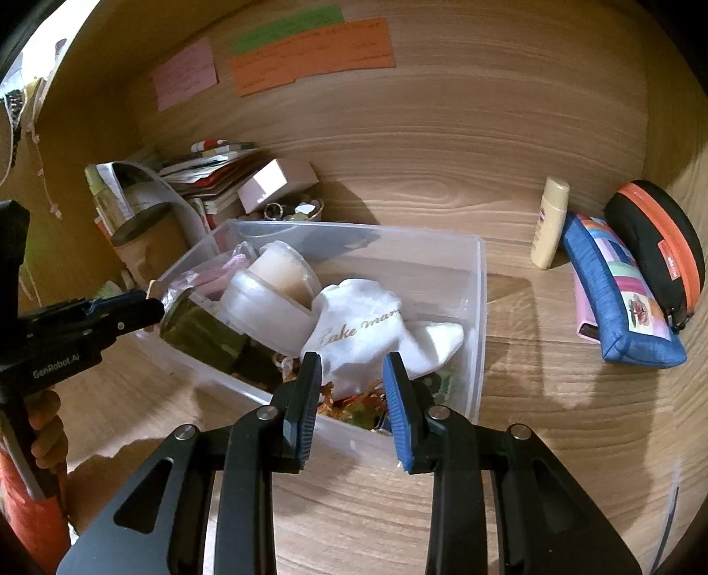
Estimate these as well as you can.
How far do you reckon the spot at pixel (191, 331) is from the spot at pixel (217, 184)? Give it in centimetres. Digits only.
19.9

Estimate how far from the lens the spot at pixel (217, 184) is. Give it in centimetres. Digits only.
26.7

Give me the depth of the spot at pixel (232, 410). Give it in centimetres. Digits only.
18.8

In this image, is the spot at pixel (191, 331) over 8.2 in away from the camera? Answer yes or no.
No.

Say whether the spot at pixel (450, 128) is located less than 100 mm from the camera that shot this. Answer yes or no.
No.

